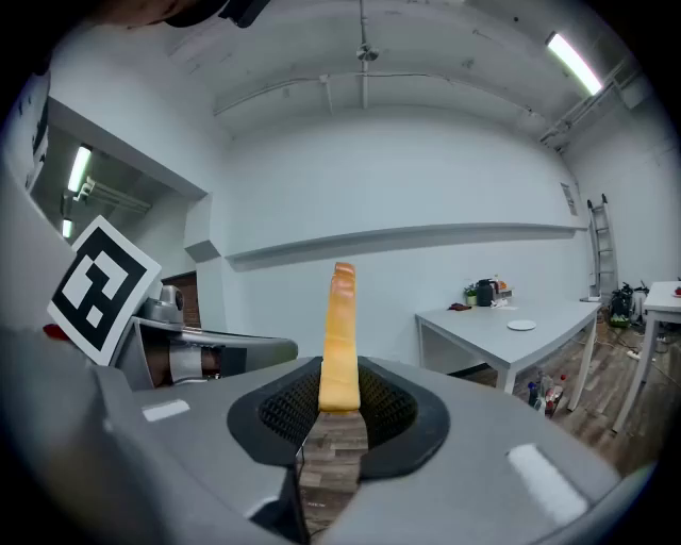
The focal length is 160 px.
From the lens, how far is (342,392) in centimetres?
8.6

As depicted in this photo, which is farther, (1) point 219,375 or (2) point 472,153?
(2) point 472,153

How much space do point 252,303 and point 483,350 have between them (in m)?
1.69

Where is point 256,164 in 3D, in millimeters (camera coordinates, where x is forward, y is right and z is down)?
(1379, -882, -1147)

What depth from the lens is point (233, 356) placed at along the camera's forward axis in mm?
92

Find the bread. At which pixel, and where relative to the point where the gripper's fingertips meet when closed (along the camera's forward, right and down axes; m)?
(342, 342), offset (-0.001, 0.007, -0.006)

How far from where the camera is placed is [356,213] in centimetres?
125.1

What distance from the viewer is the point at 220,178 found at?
1.37 m

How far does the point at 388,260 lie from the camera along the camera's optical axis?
4.394 ft

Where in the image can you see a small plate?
(521, 326)

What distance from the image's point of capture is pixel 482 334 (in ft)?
1.94

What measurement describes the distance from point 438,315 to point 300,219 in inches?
52.93

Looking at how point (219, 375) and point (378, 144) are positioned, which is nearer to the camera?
point (219, 375)

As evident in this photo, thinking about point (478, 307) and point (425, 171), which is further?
point (425, 171)

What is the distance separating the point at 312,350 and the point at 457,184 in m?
2.02

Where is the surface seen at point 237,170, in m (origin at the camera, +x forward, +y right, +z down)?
(1.399, -1.128, -1.126)

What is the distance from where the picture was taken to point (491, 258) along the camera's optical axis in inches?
49.27

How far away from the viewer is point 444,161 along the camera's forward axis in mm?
1214

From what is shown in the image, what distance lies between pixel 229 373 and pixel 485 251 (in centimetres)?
192.1
